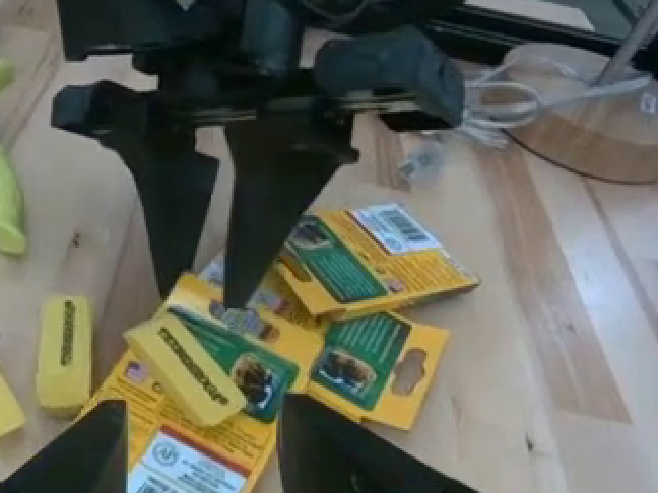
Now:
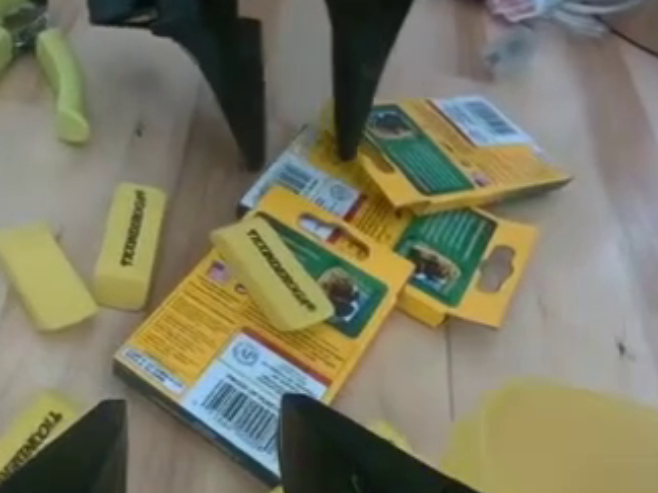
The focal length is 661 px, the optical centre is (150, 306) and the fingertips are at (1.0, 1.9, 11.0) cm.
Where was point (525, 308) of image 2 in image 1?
[439, 409]
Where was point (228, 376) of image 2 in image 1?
[149, 478]
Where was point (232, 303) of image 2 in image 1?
[150, 402]
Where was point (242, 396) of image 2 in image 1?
out of view
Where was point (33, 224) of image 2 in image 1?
out of view
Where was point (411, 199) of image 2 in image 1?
[328, 307]
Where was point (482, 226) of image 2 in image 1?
[397, 329]
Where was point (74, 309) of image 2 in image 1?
[3, 421]
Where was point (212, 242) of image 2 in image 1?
[127, 342]
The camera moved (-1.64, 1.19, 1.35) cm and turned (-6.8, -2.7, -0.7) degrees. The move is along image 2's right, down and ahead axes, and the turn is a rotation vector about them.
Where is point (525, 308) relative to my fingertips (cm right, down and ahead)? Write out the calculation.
Match in image 1: (439, 409)
Lens distortion: small
With the camera's turn undone = (439, 409) rotated by (6.8, 2.7, 0.7) degrees = (472, 335)
Disparity in x = 472 - 525 = -53 px
Pixels from centre = 472 - 150 = 322 px
Depth = (focal length × move right - pixels from centre × move ahead) / disparity = (661 × (-1.64) - 322 × 1.35) / (-53) = (-1084.04 - 434.7) / (-53) = -1518.74 / (-53) = 28.7 cm
Right of the camera ≈ 16.5 cm
Down from the camera ≈ 0.1 cm
From the fingertips = (right, down, depth) - fingertips = (16.5, 0.1, 28.7) - (1.0, 1.9, 11.0) = (15.5, -1.8, 17.7) cm
If I closed now, would that point be between the fingertips? no
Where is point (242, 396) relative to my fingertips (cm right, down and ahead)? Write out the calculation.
Match in image 1: out of view, so can't triangulate
Depth by eye ≈ 23.1 cm
Right of the camera = (x - centre x) × depth / focal length = (242 - 150) × 23.1 / 661 = 3.2 cm
Down from the camera = (y - centre y) × depth / focal length = (396 - 306) × 23.1 / 661 = 3.1 cm
From the fingertips = (right, down, depth) - fingertips = (3.2, 3.1, 23.1) - (1.0, 1.9, 11.0) = (2.2, 1.2, 12.1) cm
If I closed now, would that point be between the fingertips? no
